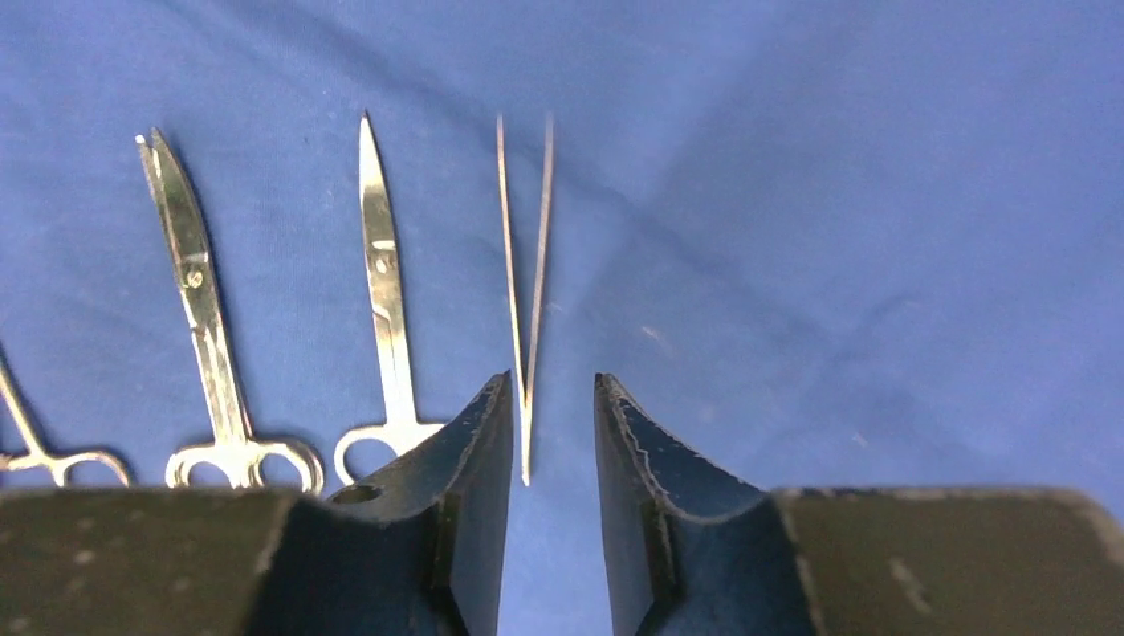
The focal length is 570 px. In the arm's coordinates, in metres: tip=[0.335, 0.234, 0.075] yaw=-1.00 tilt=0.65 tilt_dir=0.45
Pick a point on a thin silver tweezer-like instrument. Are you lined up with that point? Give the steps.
Thin silver tweezer-like instrument: at (525, 378)
Where the gripper would land if it went straight down: (541, 331)
Offset right in the image ≈ -0.006 m
Offset up in the image ≈ -0.018 m
Image right, in the arm's axes = (cos(yaw), sin(yaw)) = (cos(-1.00), sin(-1.00)) = (0.540, -0.841)
Image up, in the arm's axes = (-sin(yaw), cos(yaw)) = (0.841, 0.540)
Move = offset right * image right + offset up * image up = -0.006 * (0.540, -0.841) + (-0.018) * (0.841, 0.540) = (-0.018, -0.005) m
Goal = tip + move = (0.335, 0.234) + (-0.018, -0.005) = (0.317, 0.229) m
Length of the move = sqrt((-0.018)^2 + (-0.005)^2) = 0.019 m
Lined up (within 0.02 m)? 0.019 < 0.02, so yes
